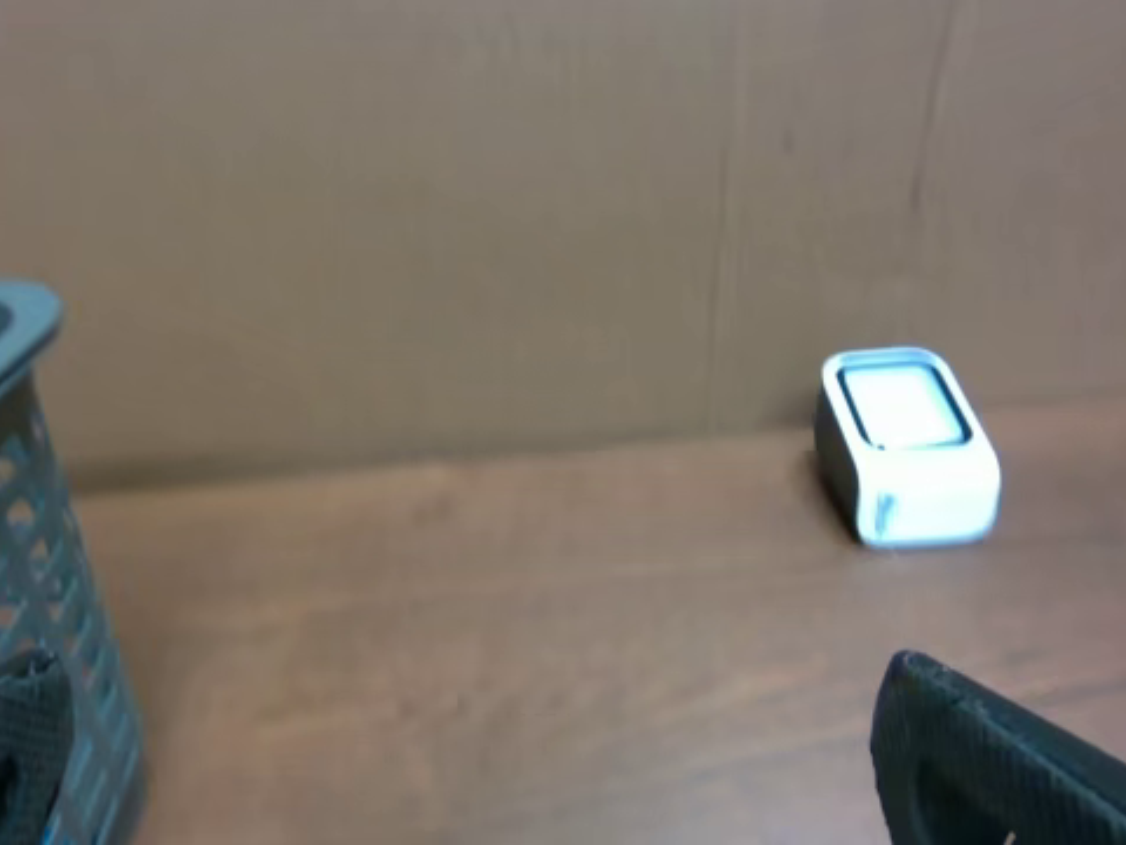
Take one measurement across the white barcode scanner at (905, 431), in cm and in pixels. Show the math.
Real span ≈ 14.7 cm
Endpoints: (899, 347), (914, 546)
Apparent span = √((914 − 899)² + (546 − 347)²) = 200 px
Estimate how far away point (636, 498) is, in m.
0.600
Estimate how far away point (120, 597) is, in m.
0.571
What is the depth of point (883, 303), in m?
0.597
